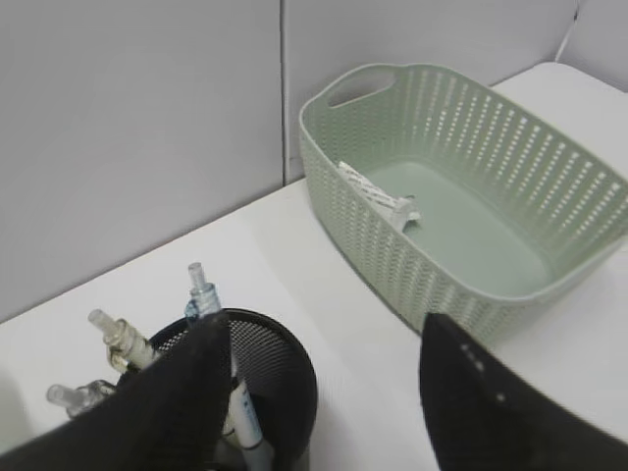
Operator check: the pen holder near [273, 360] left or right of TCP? left
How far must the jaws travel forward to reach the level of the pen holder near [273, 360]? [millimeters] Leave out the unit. 93
